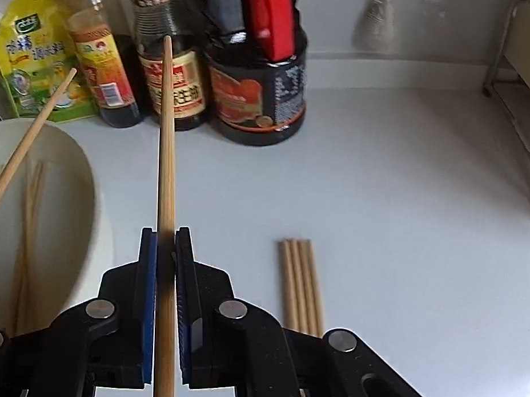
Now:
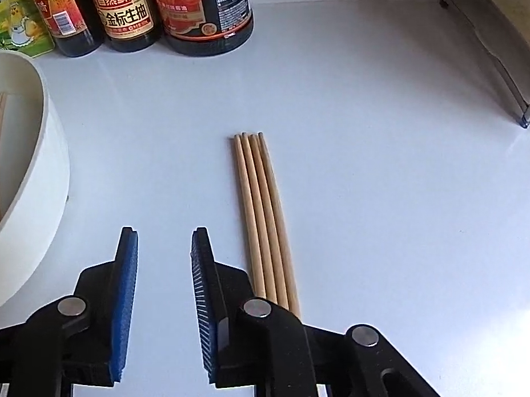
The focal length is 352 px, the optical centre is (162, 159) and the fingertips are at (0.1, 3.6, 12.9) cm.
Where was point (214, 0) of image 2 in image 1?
[273, 93]
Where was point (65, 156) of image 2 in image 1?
[110, 245]
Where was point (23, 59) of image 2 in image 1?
[68, 135]
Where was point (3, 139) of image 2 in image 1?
[44, 213]
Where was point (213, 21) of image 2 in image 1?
[269, 114]
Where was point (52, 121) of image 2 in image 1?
[104, 215]
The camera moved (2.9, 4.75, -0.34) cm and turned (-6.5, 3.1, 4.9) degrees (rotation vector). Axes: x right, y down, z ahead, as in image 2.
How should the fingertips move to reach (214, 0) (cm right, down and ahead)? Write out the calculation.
In image 1: (273, 93)
Lens distortion: too large to triangulate
Estimated depth ~ 30.2 cm
Right of the camera ~ 4.8 cm
Down from the camera ~ -14.8 cm
Offset = (right, down, depth) - fingertips = (4.8, -14.8, 30.2) - (0.1, 3.6, 12.9) = (4.7, -18.4, 17.3) cm
If I closed now, would that point be between the fingertips? no
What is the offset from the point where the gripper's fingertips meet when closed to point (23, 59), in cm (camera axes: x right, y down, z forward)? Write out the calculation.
In image 1: (68, 135)
Lens distortion: too large to triangulate
Estimated depth ~ 30.2 cm
Right of the camera ~ -13.1 cm
Down from the camera ~ -9.4 cm
Offset = (right, down, depth) - fingertips = (-13.1, -9.4, 30.2) - (0.1, 3.6, 12.9) = (-13.2, -13.0, 17.3) cm
If I closed now, would that point be between the fingertips? no
